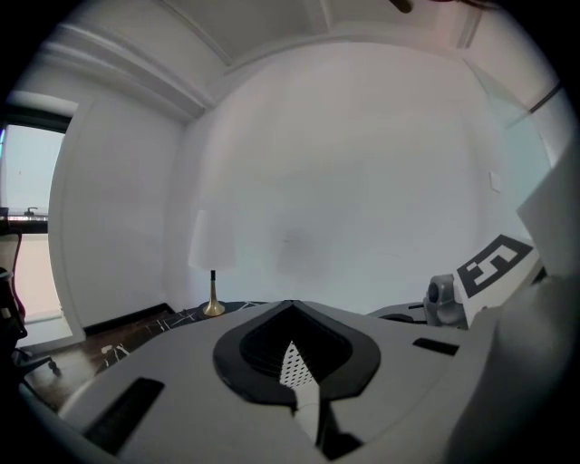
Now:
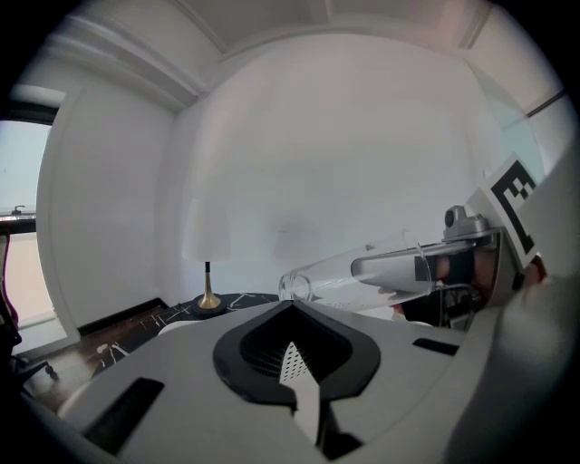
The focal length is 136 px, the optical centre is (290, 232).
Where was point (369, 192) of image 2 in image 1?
[372, 200]
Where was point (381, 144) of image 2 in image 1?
[382, 152]
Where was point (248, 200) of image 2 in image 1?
[253, 210]
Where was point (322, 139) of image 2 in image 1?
[324, 149]
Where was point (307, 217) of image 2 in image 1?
[311, 226]
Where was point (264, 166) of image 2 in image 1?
[268, 177]
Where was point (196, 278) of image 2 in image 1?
[201, 286]
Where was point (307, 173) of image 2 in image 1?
[310, 183]
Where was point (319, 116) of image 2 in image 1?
[321, 127]
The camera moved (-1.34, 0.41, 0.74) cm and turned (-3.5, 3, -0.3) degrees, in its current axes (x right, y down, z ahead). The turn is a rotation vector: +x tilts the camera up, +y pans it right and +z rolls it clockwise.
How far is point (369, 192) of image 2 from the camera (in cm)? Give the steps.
In image 1: (372, 200)
Lens distortion: too large to triangulate
Estimated depth ~ 48.5 cm
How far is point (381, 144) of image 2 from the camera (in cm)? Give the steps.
In image 1: (382, 152)
Lens distortion: too large to triangulate
Estimated depth ~ 45.1 cm
